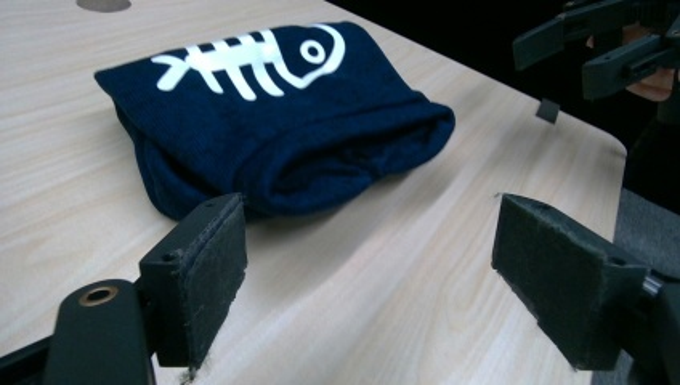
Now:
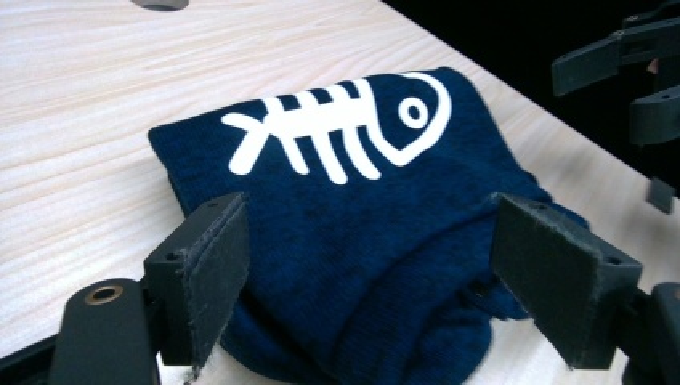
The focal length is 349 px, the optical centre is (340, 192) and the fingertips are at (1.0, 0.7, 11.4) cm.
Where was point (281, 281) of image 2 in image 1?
[195, 145]
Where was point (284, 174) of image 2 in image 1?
[202, 92]
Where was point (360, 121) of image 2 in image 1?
[266, 59]
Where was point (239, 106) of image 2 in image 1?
[166, 51]
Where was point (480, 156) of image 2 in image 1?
[371, 79]
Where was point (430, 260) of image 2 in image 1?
[309, 126]
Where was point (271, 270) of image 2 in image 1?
[188, 140]
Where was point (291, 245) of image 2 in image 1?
[204, 128]
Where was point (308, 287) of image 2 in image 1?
[216, 148]
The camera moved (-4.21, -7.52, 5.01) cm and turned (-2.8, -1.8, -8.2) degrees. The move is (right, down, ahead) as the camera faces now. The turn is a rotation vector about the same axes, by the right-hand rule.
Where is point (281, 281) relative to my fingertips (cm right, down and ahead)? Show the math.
Same point in image 1: (195, 145)
Lens distortion: small
Without the rotation = (195, 145) rotated by (2.8, 1.8, 8.2) degrees = (216, 109)
Disparity in y = 109 - 281 = -172 px
Pixels from centre = 109 - 192 = -83 px
Depth = (focal length · move down - pixels from centre · move ahead) / disparity = (349 · (-7.52) - (-83) · 5.01) / (-172) = (-2624.48 - (-415.83)) / (-172) = -2208.65 / (-172) = 12.8 cm
Right of the camera = (x - centre x) · depth / focal length = (281 - 340) · 12.8 / 349 = -2.2 cm
Down from the camera = (y - centre y) · depth / focal length = (281 - 192) · 12.8 / 349 = 3.3 cm
From the fingertips = (right, down, depth) - fingertips = (-2.2, 3.3, 12.8) - (1.0, 0.7, 11.4) = (-3.2, 2.6, 1.4) cm
Between the fingers? no
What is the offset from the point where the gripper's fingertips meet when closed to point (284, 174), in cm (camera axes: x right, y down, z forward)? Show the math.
Same point in image 1: (202, 92)
Lens distortion: small
Without the rotation = (202, 92) rotated by (2.8, 1.8, 8.2) degrees = (229, 56)
Disparity in y = 56 - 174 = -118 px
Pixels from centre = 56 - 192 = -136 px
Depth = (focal length · move down - pixels from centre · move ahead) / disparity = (349 · (-7.52) - (-136) · 5.01) / (-118) = (-2624.48 - (-681.36)) / (-118) = -1943.12 / (-118) = 16.5 cm
Right of the camera = (x - centre x) · depth / focal length = (284 - 340) · 16.5 / 349 = -2.6 cm
Down from the camera = (y - centre y) · depth / focal length = (174 - 192) · 16.5 / 349 = -0.9 cm
From the fingertips = (right, down, depth) - fingertips = (-2.6, -0.9, 16.5) - (1.0, 0.7, 11.4) = (-3.6, -1.6, 5.1) cm
Between the fingers? no
